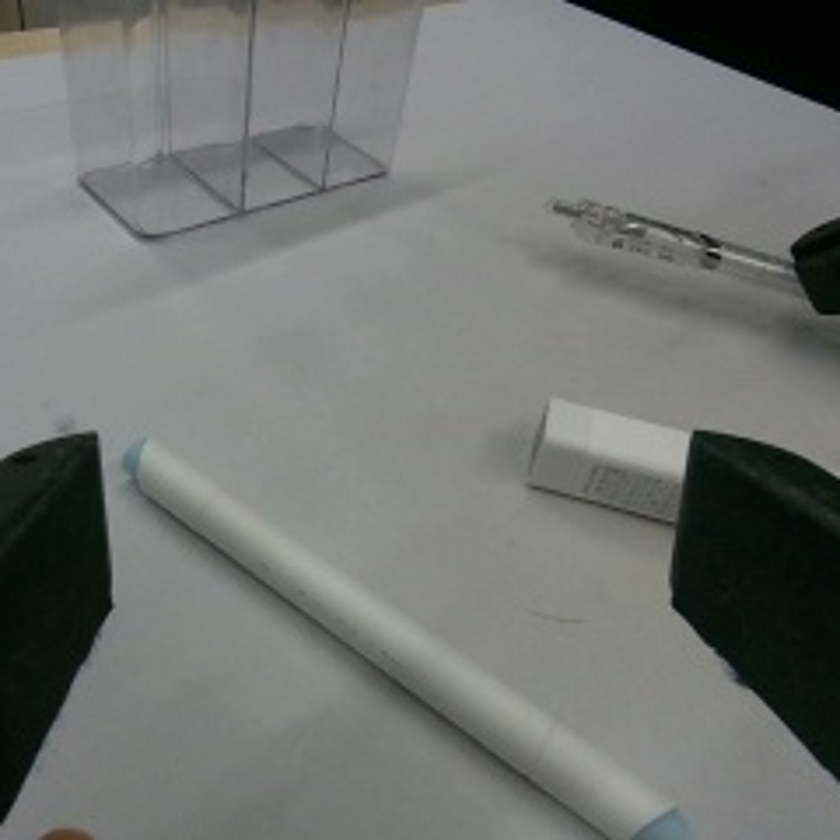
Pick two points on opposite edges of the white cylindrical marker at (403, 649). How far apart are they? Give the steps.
Real size ≈ 1.2 cm
Edges: (386, 673), (419, 628)
Apparent size = √((419 - 386)² + (673 - 628)²) = 56 px
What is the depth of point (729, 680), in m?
0.176
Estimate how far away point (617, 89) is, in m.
0.468
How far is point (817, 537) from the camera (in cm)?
7.5
